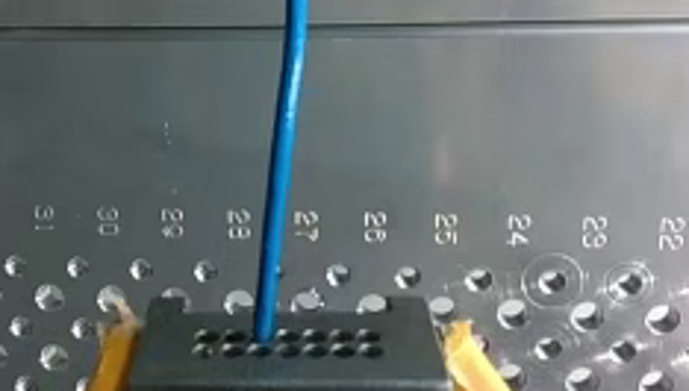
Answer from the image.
<question>Could you estimate how far the point at 251,127 is from the camera?
A) 4.8 in B) 9.9 in C) 6.9 in</question>
<answer>B)</answer>
<question>please estimate depth for the point at 593,19
A) 5.0 in B) 2.6 in C) 9.4 in</question>
<answer>C)</answer>
<question>In this photo, does the point at 487,236 lie less than 4.5 in from the point the shot was taken from?
A) No B) Yes</question>
<answer>A)</answer>
<question>depth from camera for the point at 1,371
A) 10.8 in B) 7.0 in</question>
<answer>A)</answer>
<question>depth from camera for the point at 669,110
A) 9.6 in B) 14.9 in C) 4.0 in D) 6.2 in</question>
<answer>A)</answer>
